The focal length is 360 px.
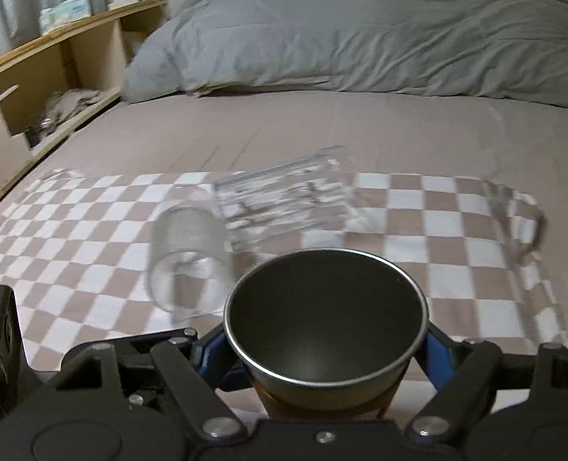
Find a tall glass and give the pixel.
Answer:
(283, 196)

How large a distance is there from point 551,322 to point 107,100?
122.1 cm

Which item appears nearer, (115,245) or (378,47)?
(115,245)

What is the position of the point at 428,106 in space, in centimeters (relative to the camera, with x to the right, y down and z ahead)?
(33.6, -29.9, 76.1)

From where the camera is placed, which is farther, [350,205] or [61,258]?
[61,258]

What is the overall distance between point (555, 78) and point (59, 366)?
1155 millimetres

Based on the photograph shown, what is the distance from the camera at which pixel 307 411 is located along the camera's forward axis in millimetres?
107

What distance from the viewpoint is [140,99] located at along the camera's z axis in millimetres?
985

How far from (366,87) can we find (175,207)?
2.359 feet

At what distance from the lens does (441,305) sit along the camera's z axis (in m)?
0.26

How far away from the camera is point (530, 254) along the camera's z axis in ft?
1.21

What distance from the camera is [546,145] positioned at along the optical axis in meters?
0.57

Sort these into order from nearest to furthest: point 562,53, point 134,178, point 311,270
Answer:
point 311,270, point 134,178, point 562,53

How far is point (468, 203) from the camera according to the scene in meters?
0.35

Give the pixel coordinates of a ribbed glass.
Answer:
[187, 268]

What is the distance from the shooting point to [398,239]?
0.33 metres

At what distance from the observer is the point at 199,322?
28.8 cm

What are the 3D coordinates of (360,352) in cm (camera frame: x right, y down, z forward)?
(3.1, 5.0, 13.9)

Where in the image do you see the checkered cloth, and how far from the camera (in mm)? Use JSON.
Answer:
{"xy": [465, 239], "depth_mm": 312}

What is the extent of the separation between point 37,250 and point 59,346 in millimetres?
192
